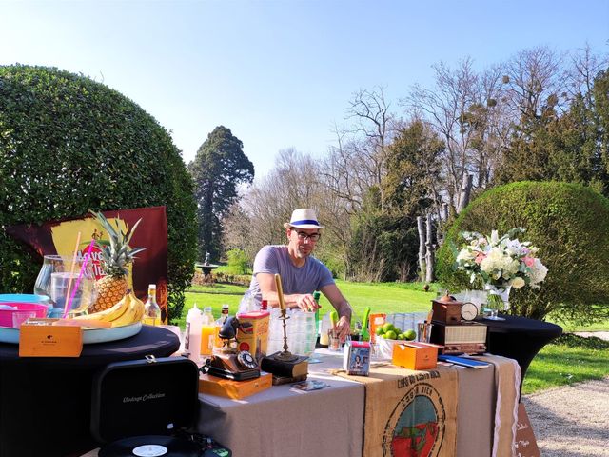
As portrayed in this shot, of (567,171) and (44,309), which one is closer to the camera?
(44,309)

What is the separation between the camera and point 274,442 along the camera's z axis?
2010 millimetres

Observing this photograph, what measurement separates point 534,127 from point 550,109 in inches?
56.7

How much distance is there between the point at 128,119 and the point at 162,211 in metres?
0.80

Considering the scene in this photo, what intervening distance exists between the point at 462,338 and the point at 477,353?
14cm

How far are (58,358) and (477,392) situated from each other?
206 centimetres

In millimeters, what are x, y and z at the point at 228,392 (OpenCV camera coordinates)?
(-267, 578, 1983)

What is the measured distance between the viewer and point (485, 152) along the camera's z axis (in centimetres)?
2409

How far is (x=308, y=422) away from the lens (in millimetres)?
2131

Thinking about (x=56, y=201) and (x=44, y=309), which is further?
(x=56, y=201)

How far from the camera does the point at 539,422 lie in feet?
16.7

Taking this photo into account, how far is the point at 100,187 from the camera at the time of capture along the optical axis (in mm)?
4293

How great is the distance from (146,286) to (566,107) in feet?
80.9

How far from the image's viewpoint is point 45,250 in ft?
12.8

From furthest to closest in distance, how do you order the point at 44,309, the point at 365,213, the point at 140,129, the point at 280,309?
the point at 365,213, the point at 140,129, the point at 280,309, the point at 44,309

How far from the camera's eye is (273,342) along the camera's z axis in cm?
262

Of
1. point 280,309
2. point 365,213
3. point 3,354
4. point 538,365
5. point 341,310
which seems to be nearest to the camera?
point 3,354

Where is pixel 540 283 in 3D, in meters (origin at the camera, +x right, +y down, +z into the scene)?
(3.70, 0.86, 8.82)

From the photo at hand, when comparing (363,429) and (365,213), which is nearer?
(363,429)

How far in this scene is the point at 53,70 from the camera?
4.40m

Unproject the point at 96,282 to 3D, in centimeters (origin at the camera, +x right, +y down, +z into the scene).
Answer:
(-94, 24, 254)

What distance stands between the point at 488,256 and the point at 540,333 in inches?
24.1

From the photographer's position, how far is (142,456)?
1.56 meters
